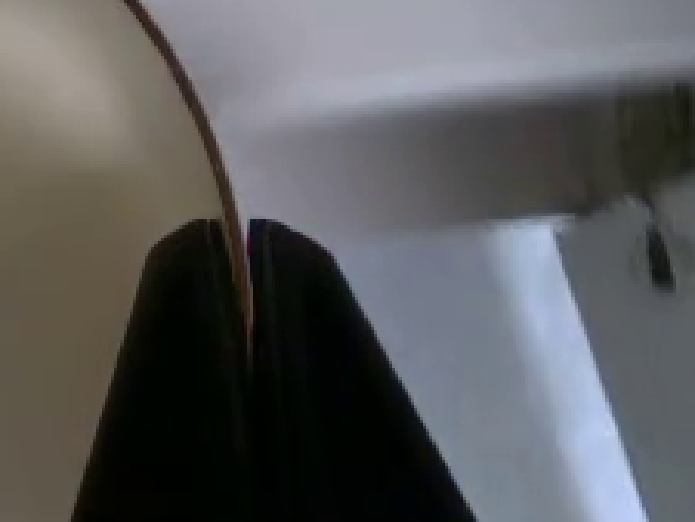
Q1. What's the depth to pixel (x=637, y=381)?
A1. 47.6 cm

Q2. Pixel (x=458, y=202) is how far from pixel (x=637, y=381)?
A2. 11.8 cm

Q3. Which one is more in the foreground, pixel (x=535, y=140) or pixel (x=276, y=81)?
A3. Pixel (x=276, y=81)

